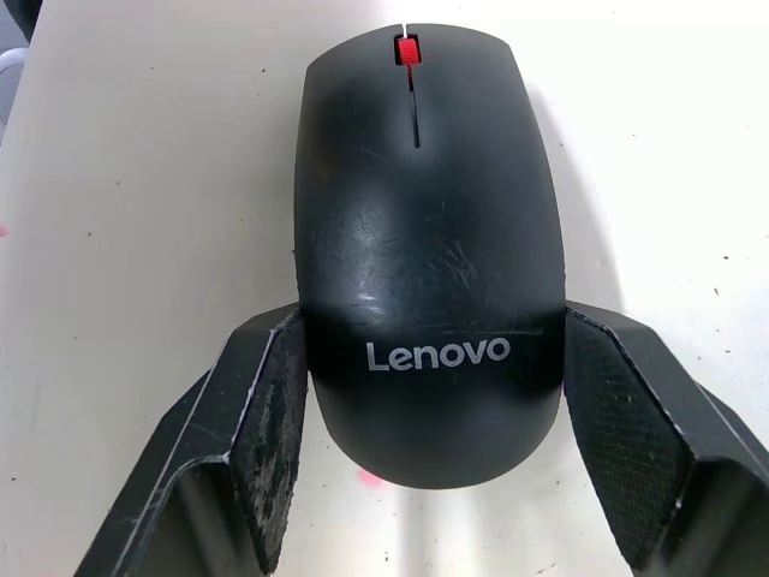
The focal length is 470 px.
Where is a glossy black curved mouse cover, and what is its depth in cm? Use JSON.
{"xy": [430, 251], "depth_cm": 8.6}
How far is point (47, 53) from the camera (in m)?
0.15
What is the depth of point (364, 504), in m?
0.11
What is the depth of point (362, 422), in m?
0.09
